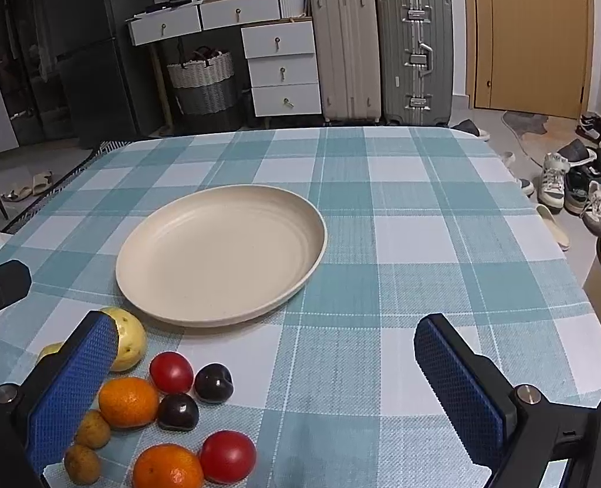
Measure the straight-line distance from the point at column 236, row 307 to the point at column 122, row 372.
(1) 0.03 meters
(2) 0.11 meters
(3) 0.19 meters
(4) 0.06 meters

2

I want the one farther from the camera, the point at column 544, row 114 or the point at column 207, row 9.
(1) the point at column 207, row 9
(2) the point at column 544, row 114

2

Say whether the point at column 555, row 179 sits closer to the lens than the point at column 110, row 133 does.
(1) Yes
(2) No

1

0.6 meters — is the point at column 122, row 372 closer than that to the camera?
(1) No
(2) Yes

2

